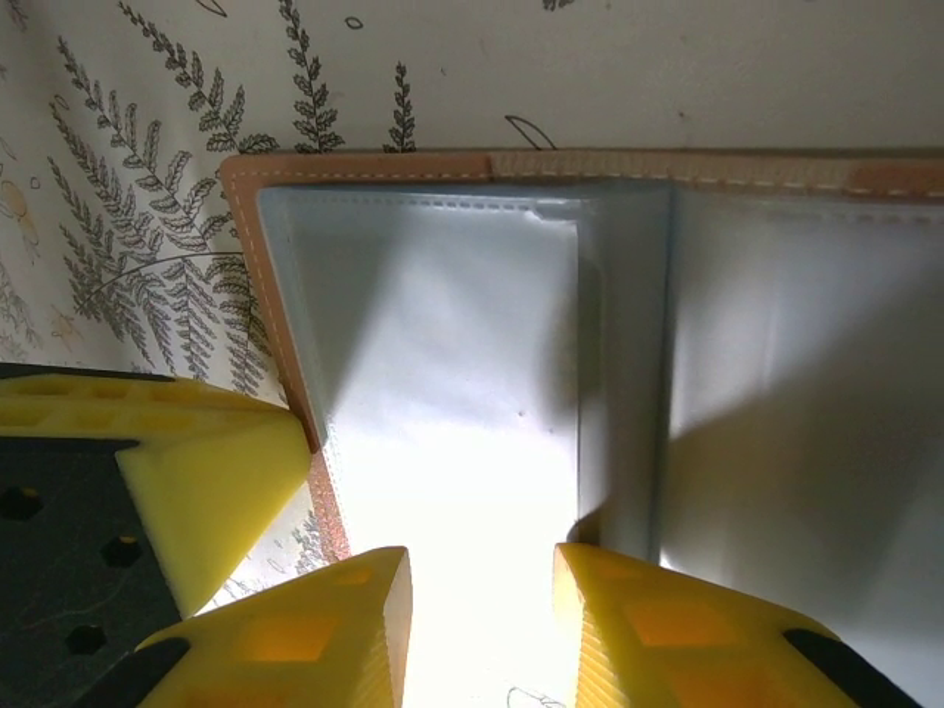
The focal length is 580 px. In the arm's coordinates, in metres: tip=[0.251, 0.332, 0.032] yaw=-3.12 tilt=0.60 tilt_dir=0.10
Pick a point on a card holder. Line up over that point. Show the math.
Card holder: at (443, 339)
Where the gripper would land: (512, 537)
Gap right in the picture ≈ -0.010 m
Gap up in the picture ≈ 0.036 m
Picture right, in the arm's axes = (cos(yaw), sin(yaw)) = (cos(-3.12), sin(-3.12)) = (-1.000, -0.022)
Picture up, in the arm's axes = (-sin(yaw), cos(yaw)) = (0.022, -1.000)
Move = gap right × picture right + gap up × picture up = -0.010 × (-1.000, -0.022) + 0.036 × (0.022, -1.000) = (0.011, -0.036) m
Target = tip + move = (0.251, 0.332) + (0.011, -0.036) = (0.262, 0.296) m
Distance to move = √(0.011² + (-0.036)²) = 0.038 m
Lined up to begin with (within 0.02 m)? 0.038 ≥ 0.02, so no
